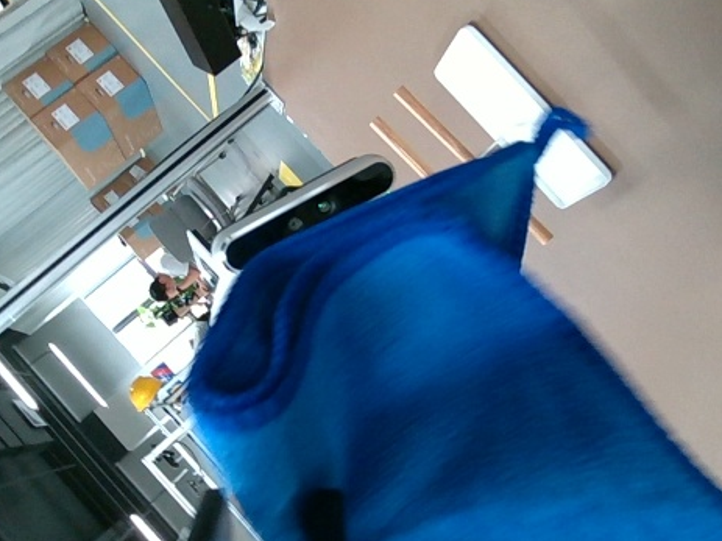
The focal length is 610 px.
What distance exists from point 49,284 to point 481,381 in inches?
42.30

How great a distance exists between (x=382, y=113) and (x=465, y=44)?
27.2cm

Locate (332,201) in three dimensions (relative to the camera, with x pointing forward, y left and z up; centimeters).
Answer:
(30.5, 1.5, 3.4)

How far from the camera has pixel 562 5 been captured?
0.595 meters

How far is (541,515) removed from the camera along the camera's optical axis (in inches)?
6.18

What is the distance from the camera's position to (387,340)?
16.7cm

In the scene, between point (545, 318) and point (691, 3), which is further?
point (691, 3)

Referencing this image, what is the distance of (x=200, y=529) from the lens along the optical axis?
0.132 m

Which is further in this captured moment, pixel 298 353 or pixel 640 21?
pixel 640 21

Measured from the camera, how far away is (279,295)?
15.7cm

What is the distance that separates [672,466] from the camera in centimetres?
16.7

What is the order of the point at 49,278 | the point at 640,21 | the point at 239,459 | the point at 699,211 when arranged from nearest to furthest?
the point at 239,459 < the point at 640,21 < the point at 699,211 < the point at 49,278

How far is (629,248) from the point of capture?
0.757 metres

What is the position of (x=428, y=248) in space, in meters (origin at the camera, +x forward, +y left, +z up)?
(0.178, -0.019, 0.006)

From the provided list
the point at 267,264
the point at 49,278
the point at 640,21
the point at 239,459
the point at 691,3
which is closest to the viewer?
the point at 239,459

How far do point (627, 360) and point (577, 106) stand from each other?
0.439 metres

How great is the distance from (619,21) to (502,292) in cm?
48.1

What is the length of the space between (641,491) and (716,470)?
37.22 inches

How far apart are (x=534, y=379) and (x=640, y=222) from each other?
60.8 cm

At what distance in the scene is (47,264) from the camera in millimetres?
1057

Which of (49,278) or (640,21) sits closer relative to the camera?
(640,21)

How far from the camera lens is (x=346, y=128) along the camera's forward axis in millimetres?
1106

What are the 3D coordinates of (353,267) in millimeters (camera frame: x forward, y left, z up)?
(168, 2, 1)
